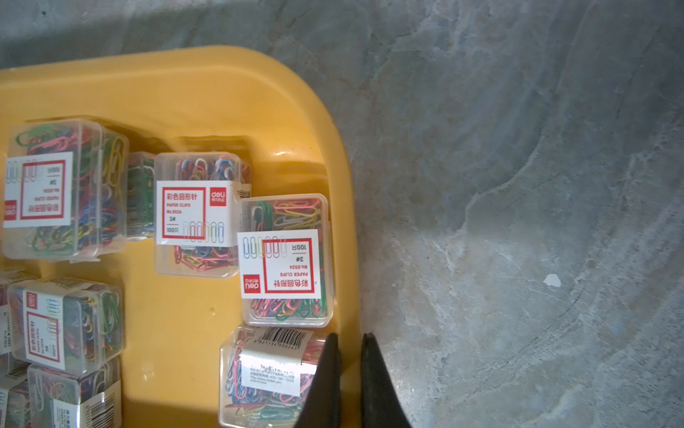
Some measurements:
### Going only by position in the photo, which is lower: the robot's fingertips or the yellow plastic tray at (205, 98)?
In the photo, the robot's fingertips appear lower than the yellow plastic tray at (205, 98).

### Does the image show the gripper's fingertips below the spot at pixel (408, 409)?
No.

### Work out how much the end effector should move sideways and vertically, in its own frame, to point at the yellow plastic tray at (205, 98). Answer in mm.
The sideways and vertical offset from the gripper's axis to the yellow plastic tray at (205, 98) is 70 mm to the left and 81 mm up.

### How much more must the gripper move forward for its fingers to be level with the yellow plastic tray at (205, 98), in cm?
Around 6.4 cm to go.

